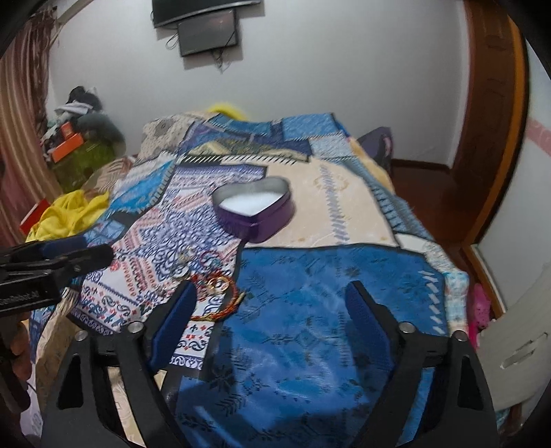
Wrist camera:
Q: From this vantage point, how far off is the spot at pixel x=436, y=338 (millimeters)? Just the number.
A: 58
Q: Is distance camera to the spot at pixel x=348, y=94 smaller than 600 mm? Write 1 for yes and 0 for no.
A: 0
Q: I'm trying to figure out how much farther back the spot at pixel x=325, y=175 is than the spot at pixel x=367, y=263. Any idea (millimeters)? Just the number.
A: 159
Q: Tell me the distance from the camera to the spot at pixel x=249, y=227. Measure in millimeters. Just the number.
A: 216
